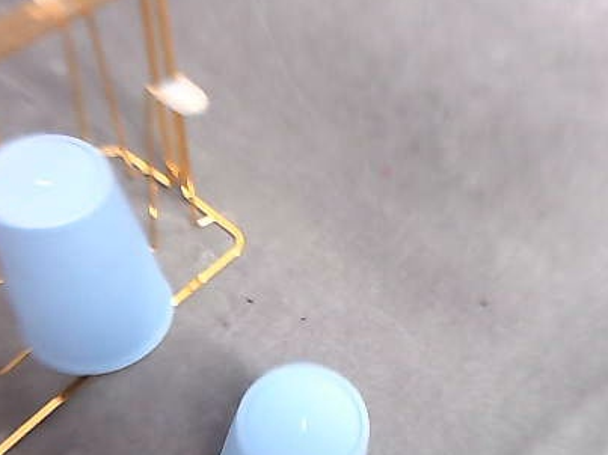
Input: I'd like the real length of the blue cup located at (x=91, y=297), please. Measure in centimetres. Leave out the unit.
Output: 12.7
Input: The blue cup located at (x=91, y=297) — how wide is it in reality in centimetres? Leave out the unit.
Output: 6.7
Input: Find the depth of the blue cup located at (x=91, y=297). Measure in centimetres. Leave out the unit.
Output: 33.5
